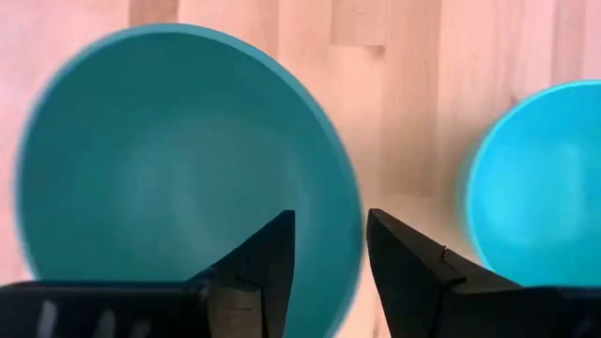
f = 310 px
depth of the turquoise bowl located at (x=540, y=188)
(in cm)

25.6 cm

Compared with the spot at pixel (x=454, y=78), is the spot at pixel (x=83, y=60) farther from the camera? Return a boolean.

false

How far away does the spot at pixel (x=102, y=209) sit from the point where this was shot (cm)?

15.8 cm

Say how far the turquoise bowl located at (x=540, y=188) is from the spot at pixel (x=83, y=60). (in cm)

32.7 cm

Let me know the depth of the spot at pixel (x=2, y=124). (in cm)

30.4 cm

